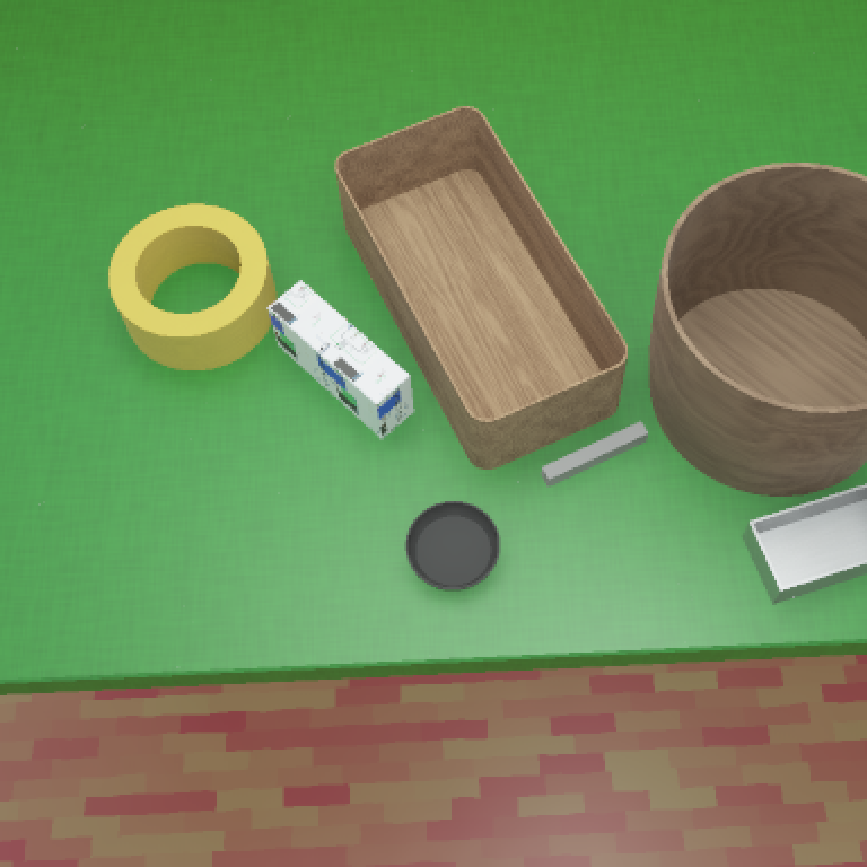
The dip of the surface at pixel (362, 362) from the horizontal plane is 0 deg.
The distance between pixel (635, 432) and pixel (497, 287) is 0.160 metres.
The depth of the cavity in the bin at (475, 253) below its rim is 0.072 metres.
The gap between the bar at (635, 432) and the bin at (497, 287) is 0.018 metres.
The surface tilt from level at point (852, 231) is 89 deg.
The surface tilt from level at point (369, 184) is 90 deg.
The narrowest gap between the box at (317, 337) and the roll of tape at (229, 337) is 0.014 metres.
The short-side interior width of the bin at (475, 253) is 0.115 metres.
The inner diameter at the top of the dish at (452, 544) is 0.061 metres.
